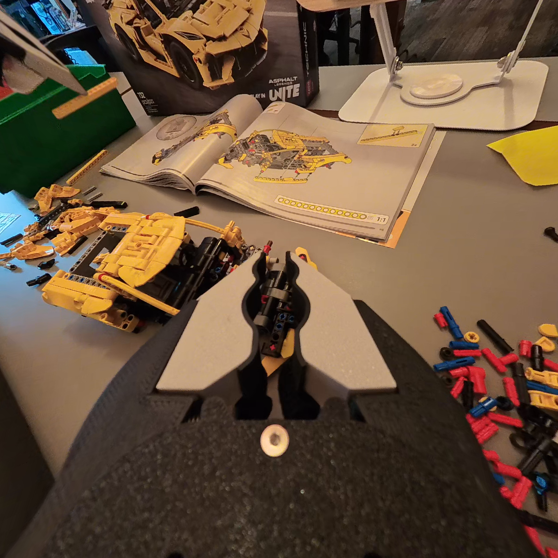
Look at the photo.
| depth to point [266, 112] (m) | 0.348 |
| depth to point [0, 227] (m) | 0.408 |
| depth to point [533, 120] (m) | 0.259 |
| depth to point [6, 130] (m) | 0.381 |
